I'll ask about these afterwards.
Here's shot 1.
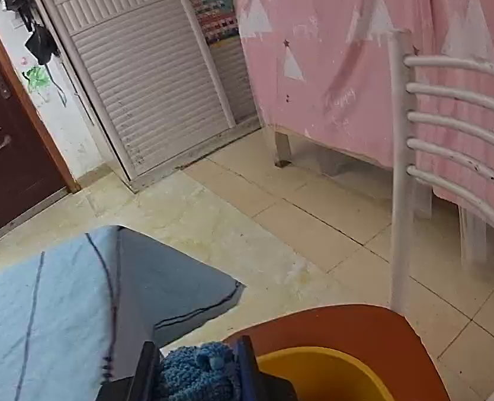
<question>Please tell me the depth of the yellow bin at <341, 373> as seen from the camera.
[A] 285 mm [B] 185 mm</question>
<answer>[A]</answer>
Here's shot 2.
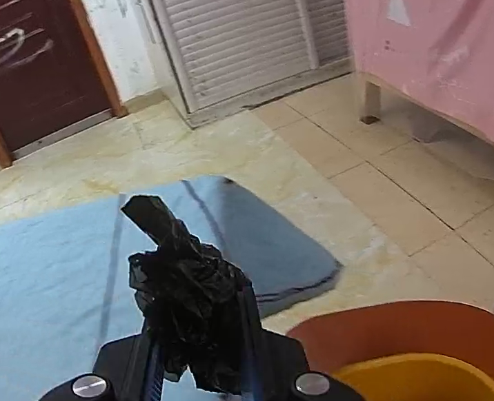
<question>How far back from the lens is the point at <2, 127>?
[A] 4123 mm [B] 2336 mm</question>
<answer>[B]</answer>
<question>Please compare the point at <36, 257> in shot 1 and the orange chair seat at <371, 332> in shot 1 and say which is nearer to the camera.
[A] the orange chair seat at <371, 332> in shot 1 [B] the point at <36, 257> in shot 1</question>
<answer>[B]</answer>
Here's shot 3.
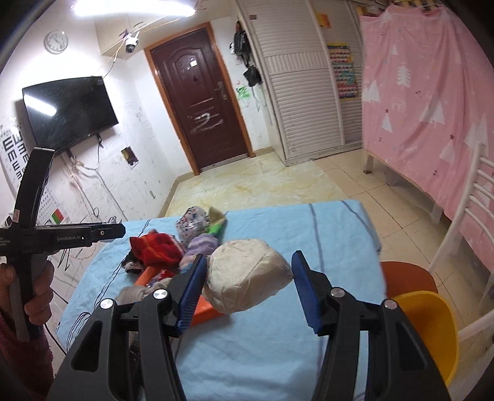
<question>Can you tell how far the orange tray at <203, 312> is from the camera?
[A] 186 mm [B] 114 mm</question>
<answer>[A]</answer>
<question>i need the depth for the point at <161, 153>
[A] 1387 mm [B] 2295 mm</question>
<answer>[B]</answer>
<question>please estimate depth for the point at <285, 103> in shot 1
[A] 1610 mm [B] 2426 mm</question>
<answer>[A]</answer>
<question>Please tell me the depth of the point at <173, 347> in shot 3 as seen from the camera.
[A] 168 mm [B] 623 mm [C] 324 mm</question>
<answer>[A]</answer>
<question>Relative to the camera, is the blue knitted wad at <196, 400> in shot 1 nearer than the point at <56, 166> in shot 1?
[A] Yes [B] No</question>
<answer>[A]</answer>
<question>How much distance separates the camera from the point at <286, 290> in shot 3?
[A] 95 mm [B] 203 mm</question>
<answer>[B]</answer>
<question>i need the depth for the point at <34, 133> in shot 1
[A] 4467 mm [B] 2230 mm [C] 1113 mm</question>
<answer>[B]</answer>
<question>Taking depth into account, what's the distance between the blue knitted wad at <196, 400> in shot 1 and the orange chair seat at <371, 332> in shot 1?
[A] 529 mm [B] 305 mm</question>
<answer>[A]</answer>
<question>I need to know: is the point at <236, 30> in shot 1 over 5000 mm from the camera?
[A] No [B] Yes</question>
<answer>[A]</answer>
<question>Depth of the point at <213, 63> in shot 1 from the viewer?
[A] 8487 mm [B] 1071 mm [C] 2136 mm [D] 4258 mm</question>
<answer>[C]</answer>
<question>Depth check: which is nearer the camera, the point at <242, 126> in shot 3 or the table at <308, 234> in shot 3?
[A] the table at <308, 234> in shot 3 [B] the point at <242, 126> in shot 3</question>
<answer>[A]</answer>
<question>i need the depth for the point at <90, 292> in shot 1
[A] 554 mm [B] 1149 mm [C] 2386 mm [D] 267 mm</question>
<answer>[D]</answer>
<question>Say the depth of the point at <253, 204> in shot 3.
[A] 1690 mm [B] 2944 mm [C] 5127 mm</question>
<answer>[A]</answer>
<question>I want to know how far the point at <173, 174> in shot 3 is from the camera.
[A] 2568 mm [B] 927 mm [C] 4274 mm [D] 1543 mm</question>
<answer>[A]</answer>
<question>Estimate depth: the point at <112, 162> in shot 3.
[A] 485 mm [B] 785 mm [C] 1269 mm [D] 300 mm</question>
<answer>[C]</answer>
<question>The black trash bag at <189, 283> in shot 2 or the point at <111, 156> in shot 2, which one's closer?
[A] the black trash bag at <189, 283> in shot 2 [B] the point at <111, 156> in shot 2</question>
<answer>[A]</answer>
